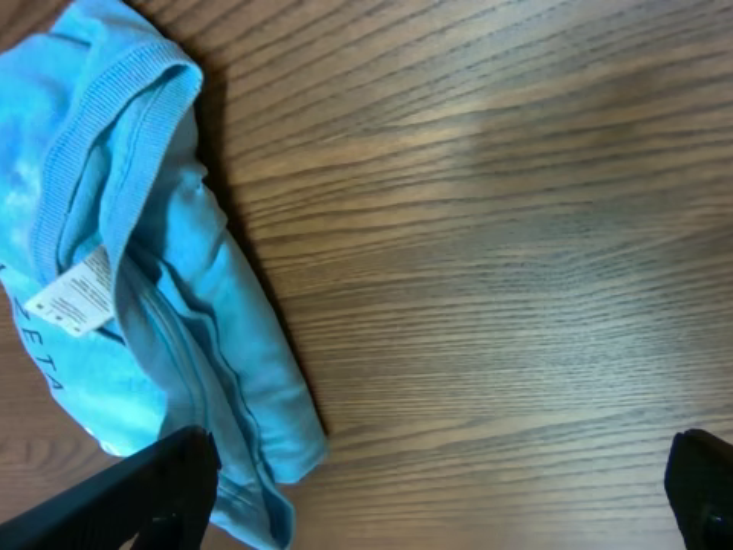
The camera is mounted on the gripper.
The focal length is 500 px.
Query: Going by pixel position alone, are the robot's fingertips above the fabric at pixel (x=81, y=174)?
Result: no
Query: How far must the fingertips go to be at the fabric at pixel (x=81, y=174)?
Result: around 193 mm
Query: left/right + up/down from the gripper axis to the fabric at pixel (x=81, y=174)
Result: left: 146 mm, then up: 25 mm
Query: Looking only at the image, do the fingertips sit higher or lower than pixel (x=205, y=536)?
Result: higher
